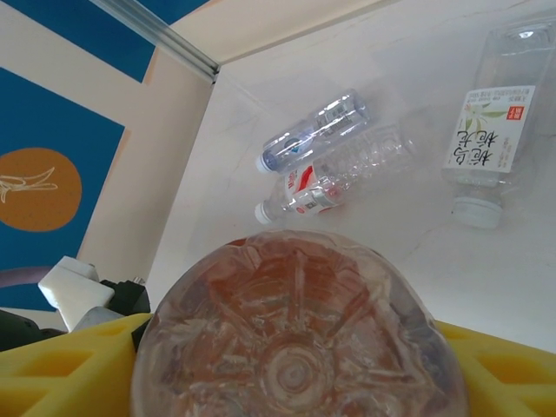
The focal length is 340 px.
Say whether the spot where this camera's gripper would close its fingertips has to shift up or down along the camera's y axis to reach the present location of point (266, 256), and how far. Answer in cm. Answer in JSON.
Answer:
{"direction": "up", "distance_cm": 2.3}

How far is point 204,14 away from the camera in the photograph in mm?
692

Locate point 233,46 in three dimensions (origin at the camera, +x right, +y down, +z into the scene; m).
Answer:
(-0.097, -0.367, 0.770)

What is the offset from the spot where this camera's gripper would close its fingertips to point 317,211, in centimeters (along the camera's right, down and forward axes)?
(5.1, -3.0, 33.8)

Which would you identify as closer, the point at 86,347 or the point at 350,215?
the point at 86,347

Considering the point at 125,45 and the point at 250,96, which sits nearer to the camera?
the point at 250,96

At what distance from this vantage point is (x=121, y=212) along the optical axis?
2.488 feet

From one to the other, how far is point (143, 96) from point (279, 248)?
80.9 cm

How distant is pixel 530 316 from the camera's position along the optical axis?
281mm

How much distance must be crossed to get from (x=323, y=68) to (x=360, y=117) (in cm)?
16.3

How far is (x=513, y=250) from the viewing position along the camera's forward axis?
30.3cm

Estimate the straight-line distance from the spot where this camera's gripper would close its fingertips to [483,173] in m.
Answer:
0.279

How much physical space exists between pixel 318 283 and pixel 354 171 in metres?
0.367

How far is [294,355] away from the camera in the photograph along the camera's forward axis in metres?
0.063

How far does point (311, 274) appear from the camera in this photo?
0.070 m

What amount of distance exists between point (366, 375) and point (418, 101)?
0.423 metres

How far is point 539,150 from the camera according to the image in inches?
12.37

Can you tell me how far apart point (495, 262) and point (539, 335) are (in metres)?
0.065

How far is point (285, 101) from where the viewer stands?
0.599 meters

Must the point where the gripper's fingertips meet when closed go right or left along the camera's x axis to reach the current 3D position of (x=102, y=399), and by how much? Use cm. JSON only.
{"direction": "left", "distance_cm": 3.5}

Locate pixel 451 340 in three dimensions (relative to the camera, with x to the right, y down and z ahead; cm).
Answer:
(3.9, 3.0, 7.6)

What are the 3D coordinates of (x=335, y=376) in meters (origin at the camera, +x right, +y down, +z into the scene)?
(0.011, 0.030, 0.061)

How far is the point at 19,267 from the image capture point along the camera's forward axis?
633mm

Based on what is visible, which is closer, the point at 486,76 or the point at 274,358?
the point at 274,358

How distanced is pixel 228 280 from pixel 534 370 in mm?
63

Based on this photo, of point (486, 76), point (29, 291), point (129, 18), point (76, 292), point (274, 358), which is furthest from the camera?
point (129, 18)

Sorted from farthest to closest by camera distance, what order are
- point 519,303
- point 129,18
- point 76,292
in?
point 129,18
point 519,303
point 76,292
